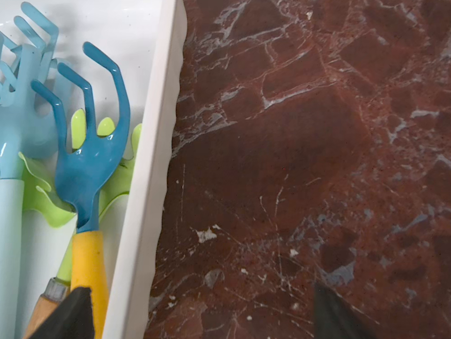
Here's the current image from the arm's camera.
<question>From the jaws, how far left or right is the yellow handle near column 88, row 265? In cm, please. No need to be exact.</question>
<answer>6 cm left</answer>
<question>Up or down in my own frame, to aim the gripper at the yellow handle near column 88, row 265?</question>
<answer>down</answer>
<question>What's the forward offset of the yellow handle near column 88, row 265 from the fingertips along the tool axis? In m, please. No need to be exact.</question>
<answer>roughly 0.06 m</answer>
